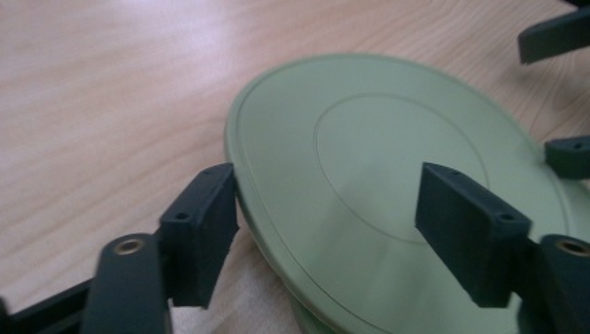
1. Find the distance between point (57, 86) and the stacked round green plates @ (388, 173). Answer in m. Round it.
0.17 m
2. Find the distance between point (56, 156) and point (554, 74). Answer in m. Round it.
0.32 m
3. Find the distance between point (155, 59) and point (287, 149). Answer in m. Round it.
0.11 m
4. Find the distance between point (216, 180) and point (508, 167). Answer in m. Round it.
0.14 m
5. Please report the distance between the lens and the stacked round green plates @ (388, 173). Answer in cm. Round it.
13 cm
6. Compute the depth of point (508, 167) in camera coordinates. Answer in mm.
143 mm
